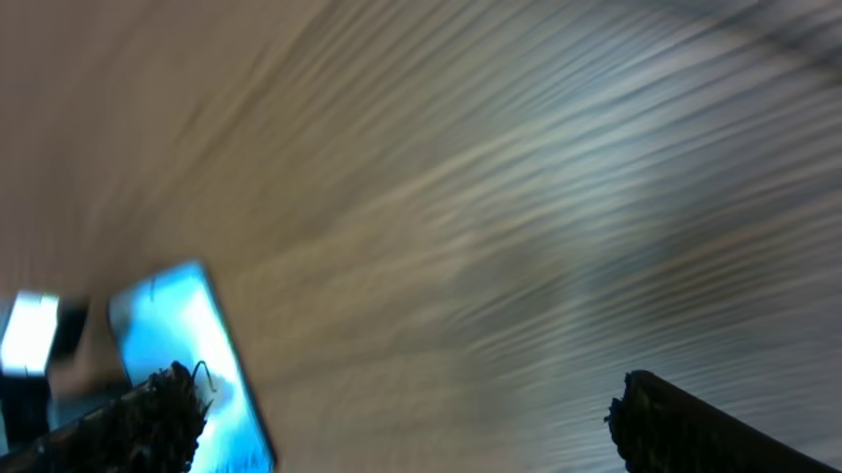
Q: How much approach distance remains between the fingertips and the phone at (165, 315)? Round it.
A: 20 centimeters along the approach axis.
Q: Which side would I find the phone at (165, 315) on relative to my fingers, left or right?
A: Confirmed: left.
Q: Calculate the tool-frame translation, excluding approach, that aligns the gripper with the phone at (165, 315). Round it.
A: Shift 20 centimeters left and 12 centimeters down.
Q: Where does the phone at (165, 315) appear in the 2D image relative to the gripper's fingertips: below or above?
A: In the 2D image, the phone at (165, 315) is above the gripper's fingertips.
